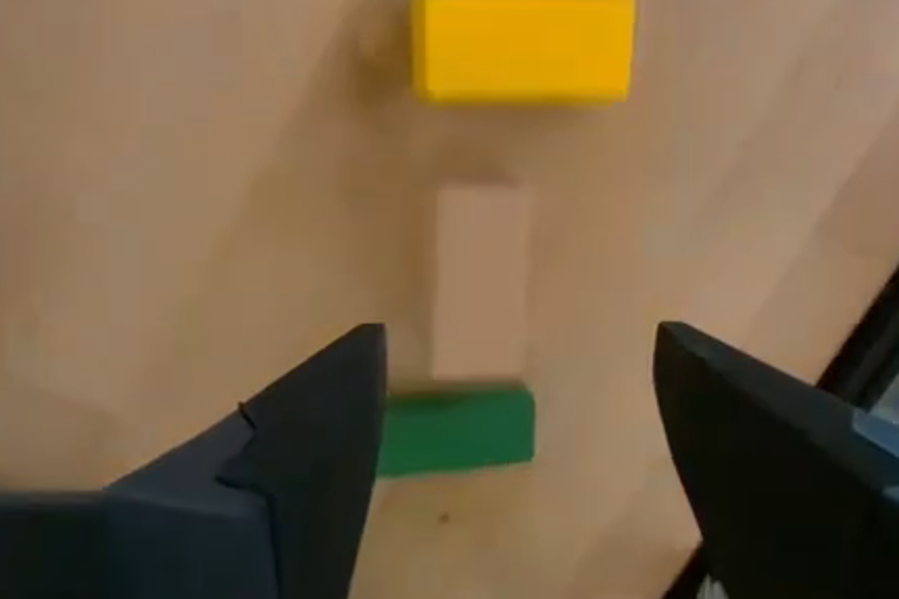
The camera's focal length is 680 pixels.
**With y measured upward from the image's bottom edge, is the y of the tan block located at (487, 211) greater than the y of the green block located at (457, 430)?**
Yes.

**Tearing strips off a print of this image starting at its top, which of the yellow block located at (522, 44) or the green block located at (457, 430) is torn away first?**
The yellow block.

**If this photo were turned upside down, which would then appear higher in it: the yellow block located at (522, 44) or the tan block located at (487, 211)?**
The tan block.

